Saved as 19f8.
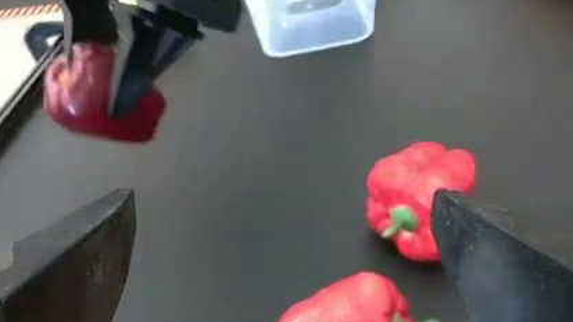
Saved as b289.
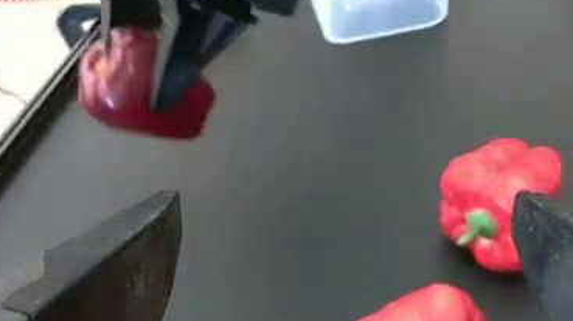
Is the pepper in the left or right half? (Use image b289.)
Right
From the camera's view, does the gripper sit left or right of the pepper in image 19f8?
Left
